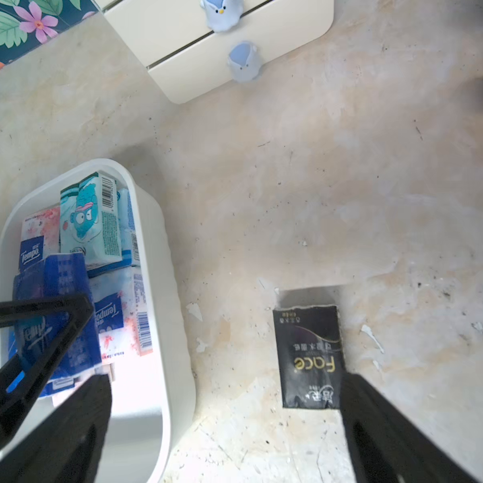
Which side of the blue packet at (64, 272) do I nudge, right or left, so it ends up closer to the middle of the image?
left
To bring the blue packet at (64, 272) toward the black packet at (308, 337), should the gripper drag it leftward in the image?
no
